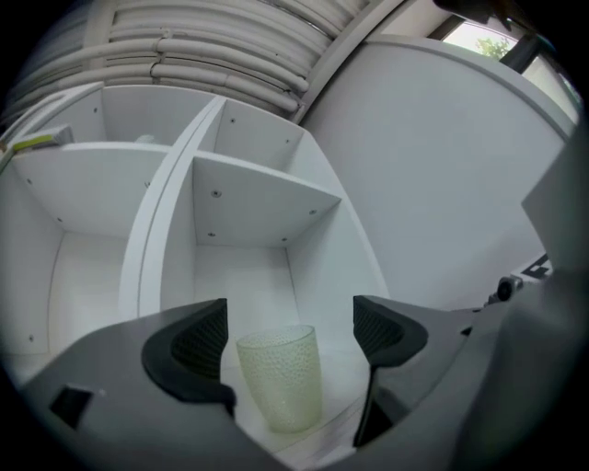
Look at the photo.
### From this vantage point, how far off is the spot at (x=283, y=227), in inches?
The depth is 12.3 in.

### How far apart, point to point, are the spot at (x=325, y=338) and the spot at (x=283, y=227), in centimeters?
Around 27.1 cm, point to point.

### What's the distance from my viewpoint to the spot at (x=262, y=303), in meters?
Around 0.319 m.

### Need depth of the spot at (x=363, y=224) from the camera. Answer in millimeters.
Maybe 560 mm.

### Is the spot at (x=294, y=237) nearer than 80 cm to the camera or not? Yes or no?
Yes.

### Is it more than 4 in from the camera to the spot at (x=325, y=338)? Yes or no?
Yes.

